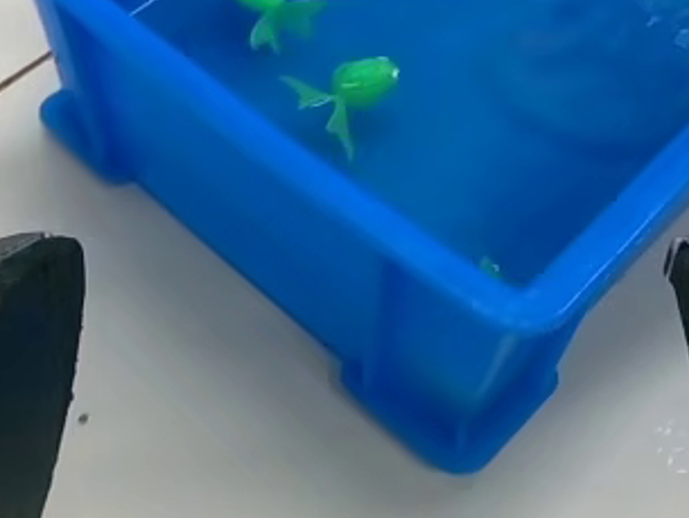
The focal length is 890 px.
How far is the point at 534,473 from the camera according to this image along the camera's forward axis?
0.742 ft

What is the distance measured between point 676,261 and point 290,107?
0.200 m

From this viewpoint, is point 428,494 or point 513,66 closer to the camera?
point 428,494

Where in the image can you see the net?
(599, 5)

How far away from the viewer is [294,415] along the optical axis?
234 millimetres

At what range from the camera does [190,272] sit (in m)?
0.260

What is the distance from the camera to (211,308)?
0.253 meters

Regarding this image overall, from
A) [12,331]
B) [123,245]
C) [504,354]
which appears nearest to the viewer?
[12,331]

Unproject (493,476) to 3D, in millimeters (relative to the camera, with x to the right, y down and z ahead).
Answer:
(38, 56, 225)

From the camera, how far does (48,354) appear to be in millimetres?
86

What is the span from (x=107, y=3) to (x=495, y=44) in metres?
0.140

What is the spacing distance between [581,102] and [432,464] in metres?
0.133

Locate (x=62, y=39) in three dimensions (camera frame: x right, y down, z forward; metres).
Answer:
(-0.076, -0.059, 0.239)

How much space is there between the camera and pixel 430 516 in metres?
0.219

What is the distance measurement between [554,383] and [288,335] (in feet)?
0.242

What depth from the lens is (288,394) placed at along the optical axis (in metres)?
0.238

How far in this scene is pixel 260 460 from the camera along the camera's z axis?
8.94 inches
